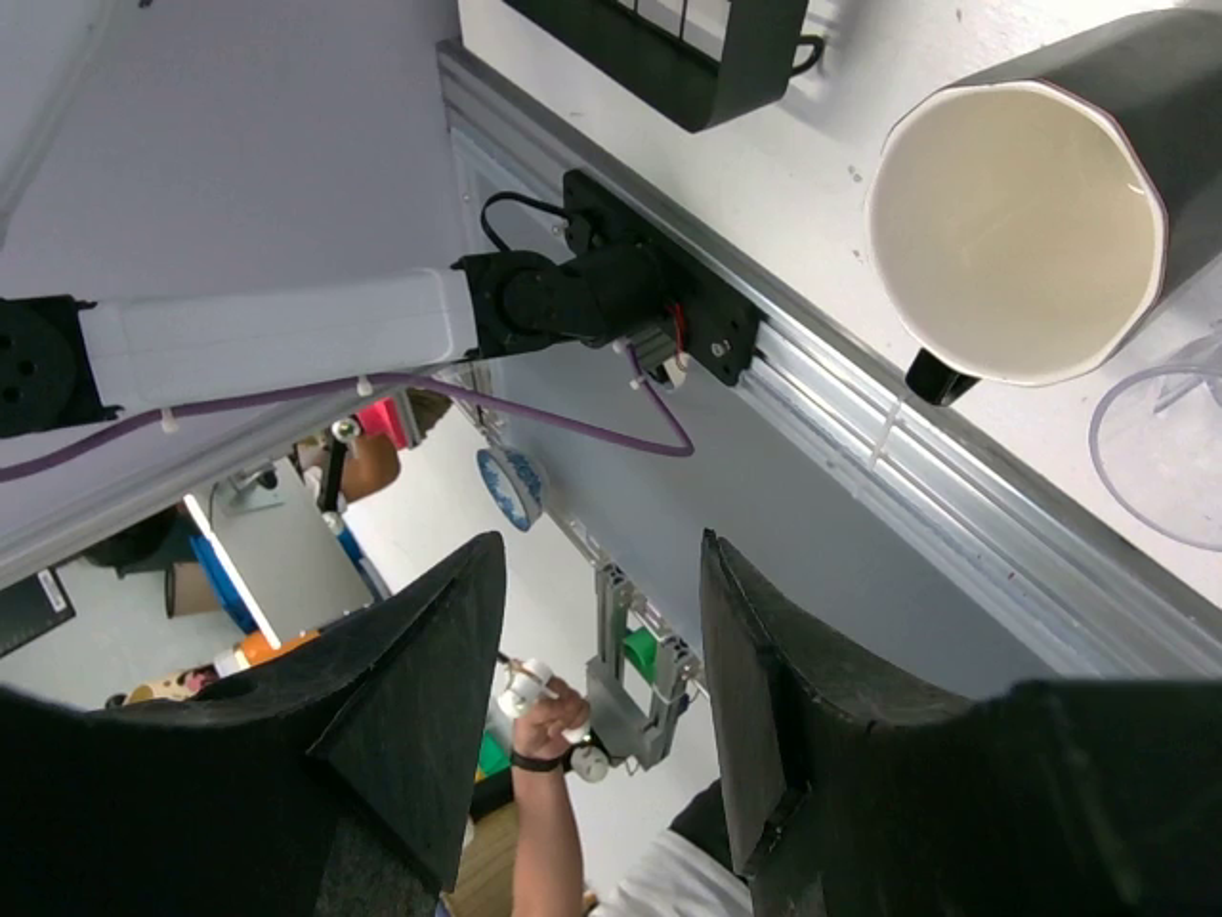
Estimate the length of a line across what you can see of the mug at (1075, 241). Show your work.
Physical size ≈ 7.7 cm
Edges: (1022, 55), (1108, 354)
Apparent size = √((1108 - 1022)² + (354 - 55)²) = 311 px
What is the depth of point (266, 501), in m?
0.979
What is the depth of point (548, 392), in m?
0.822
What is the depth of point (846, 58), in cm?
33.2
